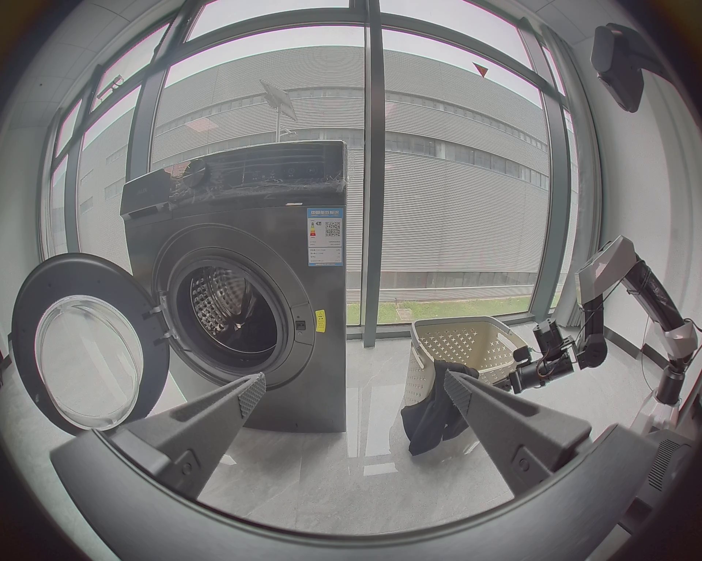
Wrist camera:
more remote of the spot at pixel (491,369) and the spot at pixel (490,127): spot at pixel (490,127)
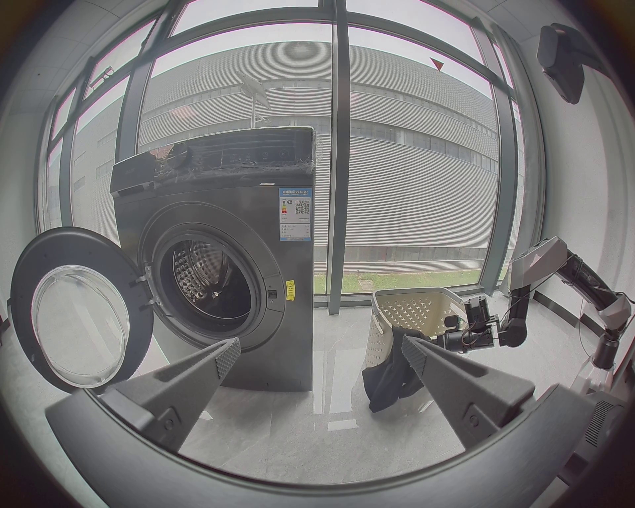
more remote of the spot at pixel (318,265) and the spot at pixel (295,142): spot at pixel (318,265)
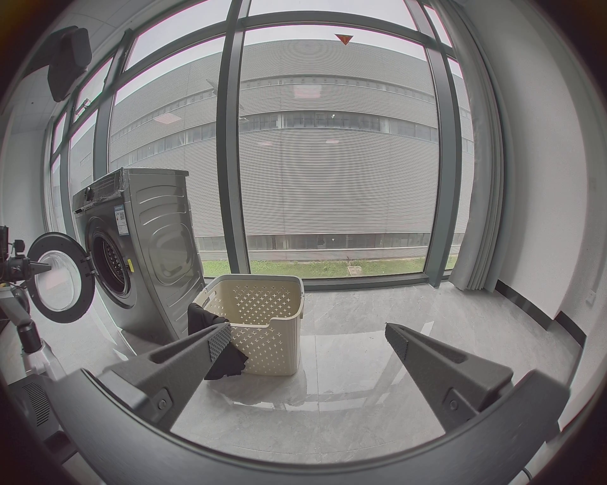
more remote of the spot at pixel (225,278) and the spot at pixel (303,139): spot at pixel (303,139)
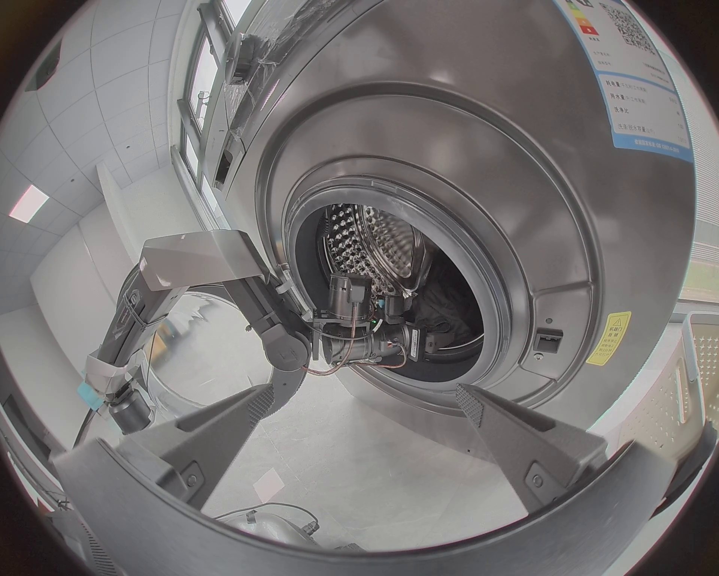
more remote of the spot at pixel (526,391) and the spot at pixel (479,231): spot at pixel (526,391)
